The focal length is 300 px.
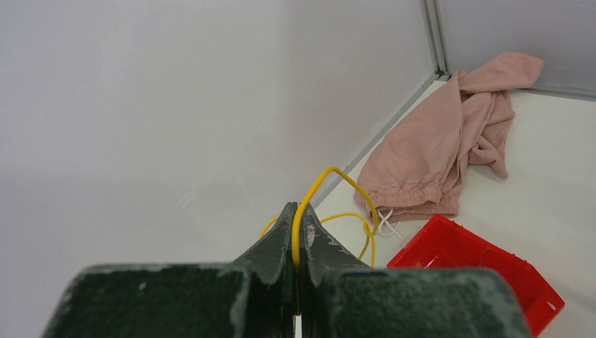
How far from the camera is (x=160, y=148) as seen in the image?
0.502 m

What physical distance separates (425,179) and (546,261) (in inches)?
8.20

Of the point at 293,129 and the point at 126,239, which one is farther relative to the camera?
the point at 293,129

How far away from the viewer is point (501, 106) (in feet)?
2.051

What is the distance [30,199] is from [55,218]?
4.2 cm

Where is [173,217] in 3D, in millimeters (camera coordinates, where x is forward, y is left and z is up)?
(553, 235, -86)

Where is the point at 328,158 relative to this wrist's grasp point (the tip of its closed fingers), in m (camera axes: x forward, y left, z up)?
(0.578, -0.064, 0.047)

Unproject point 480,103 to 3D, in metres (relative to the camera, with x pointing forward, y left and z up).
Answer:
(0.635, -0.375, 0.139)

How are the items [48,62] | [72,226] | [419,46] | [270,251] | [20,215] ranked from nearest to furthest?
[270,251], [48,62], [20,215], [72,226], [419,46]

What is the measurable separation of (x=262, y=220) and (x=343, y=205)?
0.183 m

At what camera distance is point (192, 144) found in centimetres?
53.1

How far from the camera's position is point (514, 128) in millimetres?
598

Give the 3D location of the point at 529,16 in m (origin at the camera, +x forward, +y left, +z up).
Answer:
(0.603, -0.456, 0.308)

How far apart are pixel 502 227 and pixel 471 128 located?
0.203 m

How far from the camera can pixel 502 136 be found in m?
0.584

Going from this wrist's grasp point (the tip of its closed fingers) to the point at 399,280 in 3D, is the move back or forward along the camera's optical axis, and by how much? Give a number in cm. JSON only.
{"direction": "back", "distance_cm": 11.7}

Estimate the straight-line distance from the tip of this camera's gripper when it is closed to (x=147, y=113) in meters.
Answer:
0.418

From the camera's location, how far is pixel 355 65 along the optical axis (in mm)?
683

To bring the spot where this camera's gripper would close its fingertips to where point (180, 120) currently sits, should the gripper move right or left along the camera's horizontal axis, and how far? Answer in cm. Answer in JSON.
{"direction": "left", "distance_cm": 20.1}

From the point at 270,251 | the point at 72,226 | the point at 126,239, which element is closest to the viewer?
the point at 270,251

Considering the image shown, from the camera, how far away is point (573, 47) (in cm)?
58.8

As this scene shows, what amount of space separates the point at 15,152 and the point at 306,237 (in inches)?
19.23

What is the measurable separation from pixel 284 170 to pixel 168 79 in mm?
294

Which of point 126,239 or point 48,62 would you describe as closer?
point 48,62

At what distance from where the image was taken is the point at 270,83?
0.577 meters

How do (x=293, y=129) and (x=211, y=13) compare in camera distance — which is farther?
(x=293, y=129)

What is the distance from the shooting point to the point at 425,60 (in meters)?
0.813
